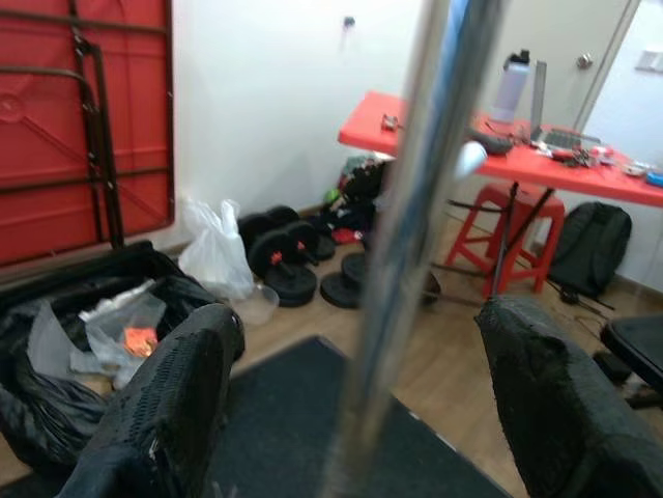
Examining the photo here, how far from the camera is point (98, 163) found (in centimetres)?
118.9

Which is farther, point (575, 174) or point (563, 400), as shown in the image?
point (575, 174)

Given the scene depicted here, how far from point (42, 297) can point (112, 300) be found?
142mm

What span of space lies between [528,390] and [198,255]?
1.470 metres

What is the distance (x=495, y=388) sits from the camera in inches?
3.76

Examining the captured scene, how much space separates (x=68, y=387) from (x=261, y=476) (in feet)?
1.480

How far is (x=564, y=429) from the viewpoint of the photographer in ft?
0.224

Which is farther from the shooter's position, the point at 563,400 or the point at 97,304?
the point at 97,304

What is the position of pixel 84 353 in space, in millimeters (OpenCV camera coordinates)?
(-586, 245, 963)

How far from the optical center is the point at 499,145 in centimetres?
111.2

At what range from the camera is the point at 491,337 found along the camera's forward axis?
9.6cm

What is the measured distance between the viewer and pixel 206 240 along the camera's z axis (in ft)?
4.815

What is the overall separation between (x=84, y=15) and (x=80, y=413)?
3.147ft

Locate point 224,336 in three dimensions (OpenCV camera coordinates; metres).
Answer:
(-0.025, 0.020, 0.092)

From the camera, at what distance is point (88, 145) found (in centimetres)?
117.2

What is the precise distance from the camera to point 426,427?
116.4 centimetres

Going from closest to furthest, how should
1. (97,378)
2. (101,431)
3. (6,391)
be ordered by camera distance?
(101,431) → (6,391) → (97,378)

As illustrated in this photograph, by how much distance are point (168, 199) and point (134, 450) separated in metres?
1.494

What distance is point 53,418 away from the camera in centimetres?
75.3

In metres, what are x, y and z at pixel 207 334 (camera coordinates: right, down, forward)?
(-0.026, 0.017, 0.083)

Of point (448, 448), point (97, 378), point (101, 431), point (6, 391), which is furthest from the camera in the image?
point (448, 448)

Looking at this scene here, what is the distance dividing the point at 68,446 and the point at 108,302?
33.4 cm

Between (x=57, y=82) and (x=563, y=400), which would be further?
(x=57, y=82)
